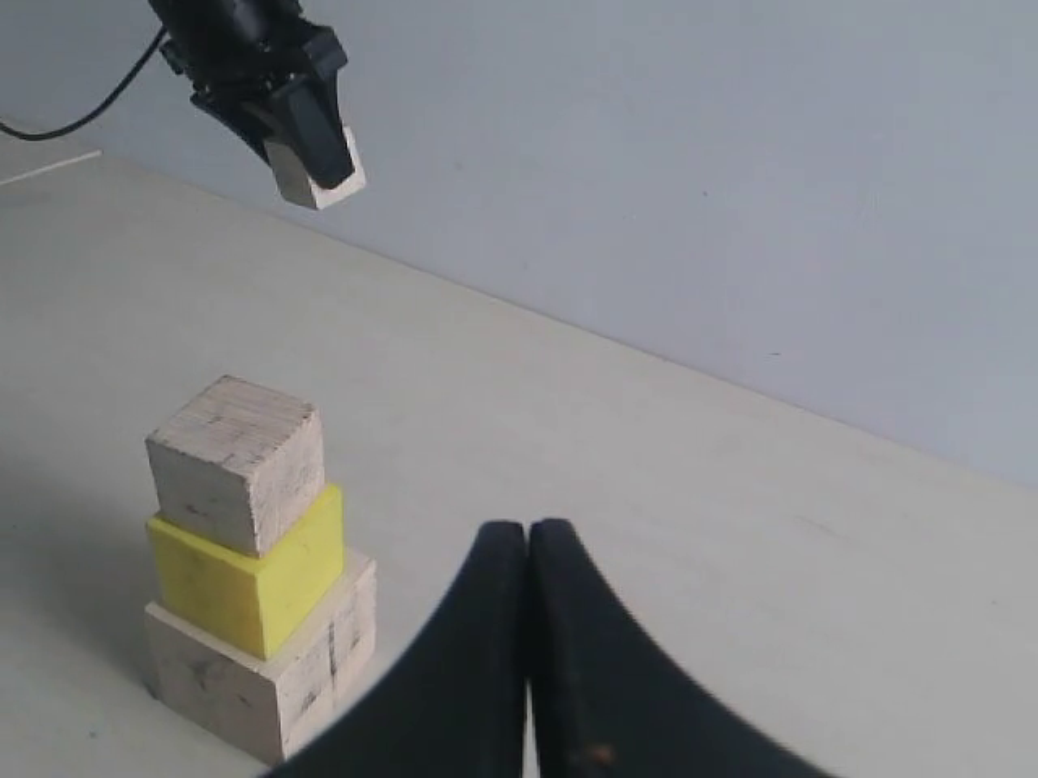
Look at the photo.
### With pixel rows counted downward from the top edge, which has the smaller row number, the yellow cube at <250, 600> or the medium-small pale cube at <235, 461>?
the medium-small pale cube

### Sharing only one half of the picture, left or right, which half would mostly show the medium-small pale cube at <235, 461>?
left

